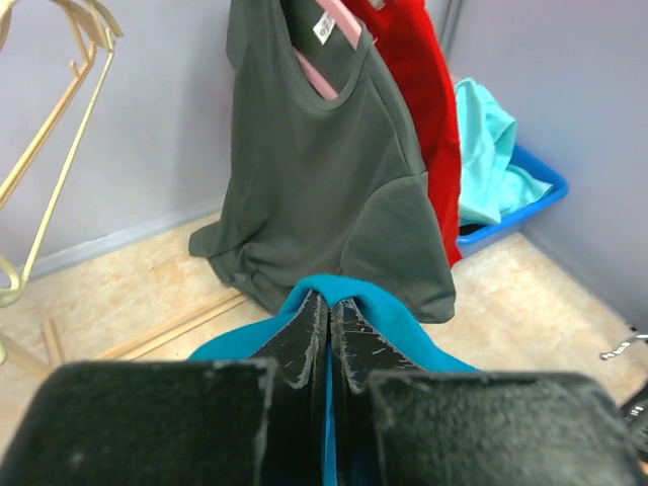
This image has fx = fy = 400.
i need the depth for the spot at pixel (138, 164)
Give it in cm.
Answer:
The depth is 73.1 cm.
What's the camera's distance to the spot at pixel (183, 153)? Give it in cm.
Answer:
76.3 cm or so.
Camera distance of the spot at pixel (286, 153)? Give it in cm.
Answer:
60.6 cm.
How much further away from here is the spot at pixel (538, 257) than the spot at pixel (306, 211)? Give it in cm.
Answer:
It's 20.0 cm deeper.
distance from camera to the spot at pixel (286, 173)? Give it in cm.
Answer:
About 63.6 cm.
